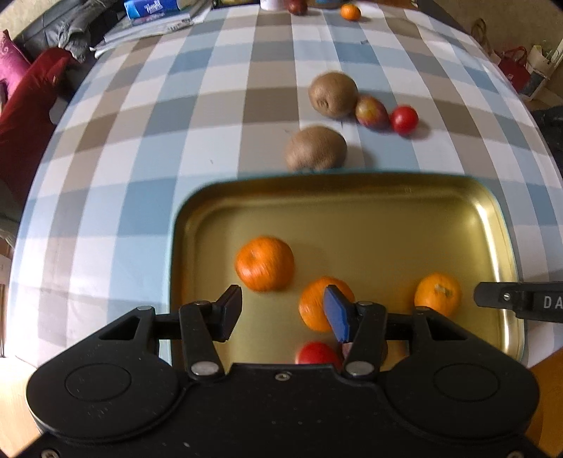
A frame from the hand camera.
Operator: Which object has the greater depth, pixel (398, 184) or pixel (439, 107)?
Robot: pixel (439, 107)
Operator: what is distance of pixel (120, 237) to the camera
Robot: 236 millimeters
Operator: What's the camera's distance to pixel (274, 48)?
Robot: 336 millimeters
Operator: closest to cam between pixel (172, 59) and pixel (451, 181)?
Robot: pixel (451, 181)
